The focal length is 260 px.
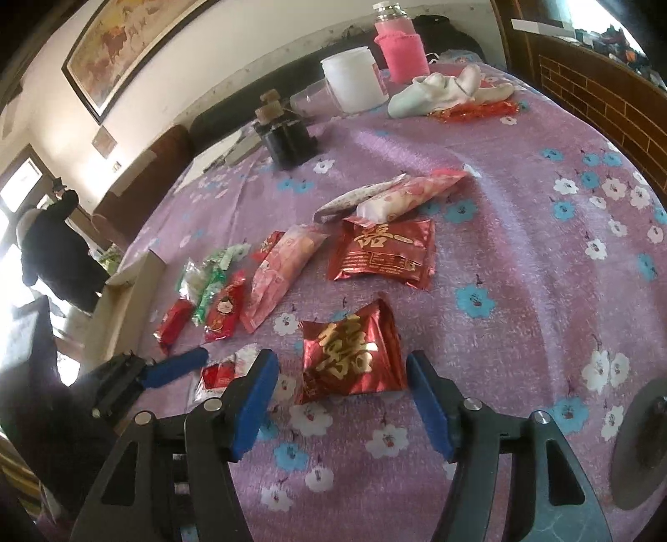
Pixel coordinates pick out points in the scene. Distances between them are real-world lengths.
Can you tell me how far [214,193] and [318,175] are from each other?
0.737ft

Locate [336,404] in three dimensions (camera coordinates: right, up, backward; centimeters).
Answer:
(-0.2, -6.6, -13.2)

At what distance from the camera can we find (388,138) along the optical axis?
235mm

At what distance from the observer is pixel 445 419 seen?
0.066m

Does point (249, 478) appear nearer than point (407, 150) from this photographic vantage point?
Yes

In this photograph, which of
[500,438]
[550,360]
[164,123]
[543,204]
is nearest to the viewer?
[500,438]

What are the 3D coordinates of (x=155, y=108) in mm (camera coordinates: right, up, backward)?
(-1456, 1401, -1251)

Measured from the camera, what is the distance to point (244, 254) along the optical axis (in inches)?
9.59

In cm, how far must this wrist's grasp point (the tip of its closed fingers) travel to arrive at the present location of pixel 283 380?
5.0

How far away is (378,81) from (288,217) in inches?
11.24

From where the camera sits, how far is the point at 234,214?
29.7cm

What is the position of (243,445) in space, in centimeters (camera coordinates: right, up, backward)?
(-3.1, -5.1, -6.6)

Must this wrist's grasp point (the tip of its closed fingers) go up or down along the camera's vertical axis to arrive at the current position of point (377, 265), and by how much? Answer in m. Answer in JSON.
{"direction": "up", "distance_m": 0.049}

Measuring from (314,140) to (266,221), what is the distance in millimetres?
144

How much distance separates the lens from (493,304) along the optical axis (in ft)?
0.415

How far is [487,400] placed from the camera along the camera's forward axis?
4.04 inches

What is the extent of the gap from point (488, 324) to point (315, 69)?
1521 millimetres

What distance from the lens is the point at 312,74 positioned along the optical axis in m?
1.046

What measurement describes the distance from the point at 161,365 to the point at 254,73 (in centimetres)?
180.1

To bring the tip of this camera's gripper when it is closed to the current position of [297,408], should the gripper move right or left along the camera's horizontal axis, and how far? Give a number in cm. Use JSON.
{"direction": "left", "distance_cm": 2.6}

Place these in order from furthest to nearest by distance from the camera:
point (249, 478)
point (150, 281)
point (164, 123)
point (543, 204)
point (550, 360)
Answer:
point (164, 123)
point (150, 281)
point (543, 204)
point (249, 478)
point (550, 360)

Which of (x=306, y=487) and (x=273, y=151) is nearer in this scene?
(x=306, y=487)

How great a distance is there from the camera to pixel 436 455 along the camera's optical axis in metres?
0.098

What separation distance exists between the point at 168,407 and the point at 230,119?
5.447ft

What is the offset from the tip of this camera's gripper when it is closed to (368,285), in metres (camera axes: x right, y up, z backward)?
(0.017, 0.037, -0.037)

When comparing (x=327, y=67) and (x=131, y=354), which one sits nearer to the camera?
(x=131, y=354)

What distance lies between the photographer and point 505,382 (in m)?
0.103
